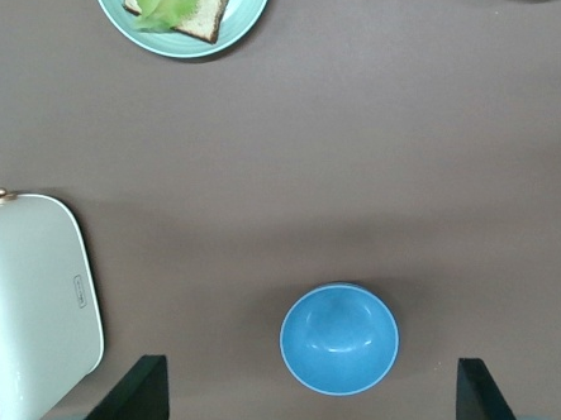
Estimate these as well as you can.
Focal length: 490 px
Prompt: Along the approach axis, how far is the white toaster ahead of the jaws? Report lengths in cm.
Response: 28

Prompt: Tell me whether the white toaster is left or right of the end effector.
Response: left

